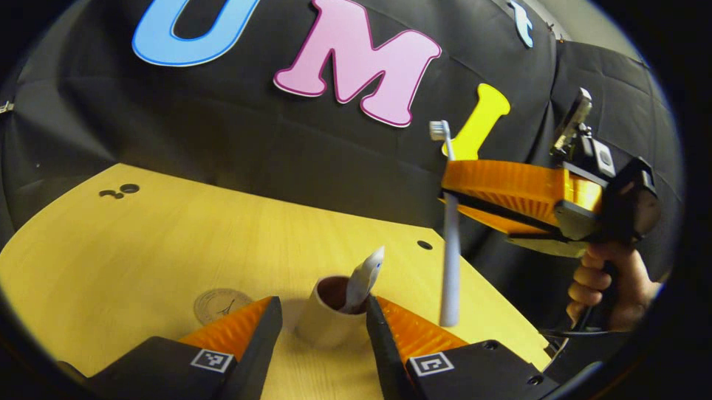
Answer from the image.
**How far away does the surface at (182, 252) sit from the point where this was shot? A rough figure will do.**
It's roughly 0.32 m from the lens.

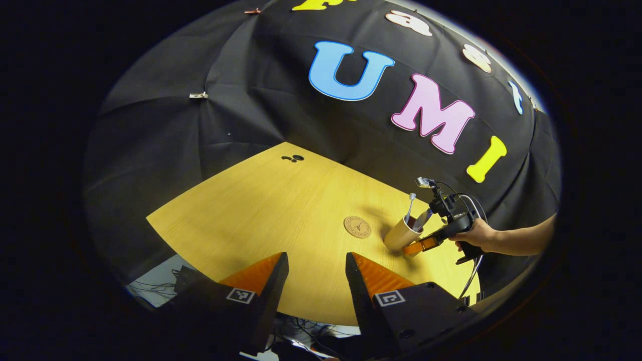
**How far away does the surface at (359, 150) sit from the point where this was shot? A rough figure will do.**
It's roughly 0.74 m from the lens.

